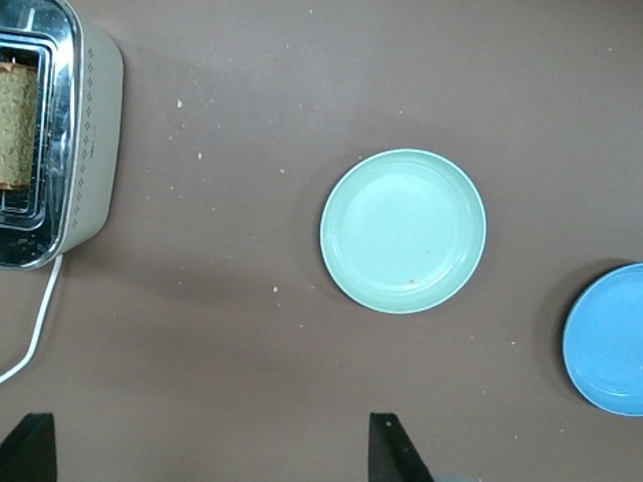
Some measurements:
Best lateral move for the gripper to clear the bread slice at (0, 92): right.
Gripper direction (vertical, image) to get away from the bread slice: down.
